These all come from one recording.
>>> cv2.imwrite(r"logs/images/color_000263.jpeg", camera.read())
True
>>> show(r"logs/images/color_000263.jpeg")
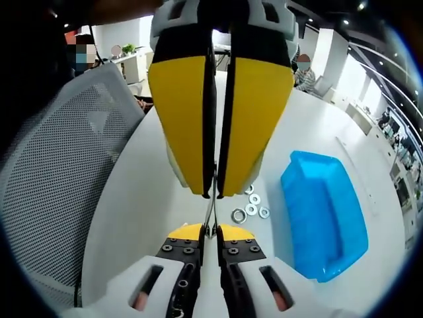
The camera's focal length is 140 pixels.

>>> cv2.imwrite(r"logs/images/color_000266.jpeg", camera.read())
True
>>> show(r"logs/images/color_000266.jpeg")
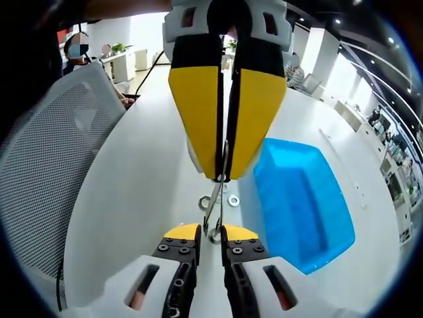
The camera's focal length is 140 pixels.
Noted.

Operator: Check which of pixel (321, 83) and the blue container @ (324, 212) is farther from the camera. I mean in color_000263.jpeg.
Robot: Pixel (321, 83).
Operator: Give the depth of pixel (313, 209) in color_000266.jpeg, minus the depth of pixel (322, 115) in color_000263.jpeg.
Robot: -25.5 centimetres.
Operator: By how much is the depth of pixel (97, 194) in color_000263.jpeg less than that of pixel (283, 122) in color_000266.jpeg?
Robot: 15.6 centimetres.
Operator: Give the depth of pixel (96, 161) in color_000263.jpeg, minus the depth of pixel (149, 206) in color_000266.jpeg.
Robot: 3.1 centimetres.
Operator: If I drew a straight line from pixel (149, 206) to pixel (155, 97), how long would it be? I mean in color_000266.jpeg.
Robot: About 30.3 centimetres.
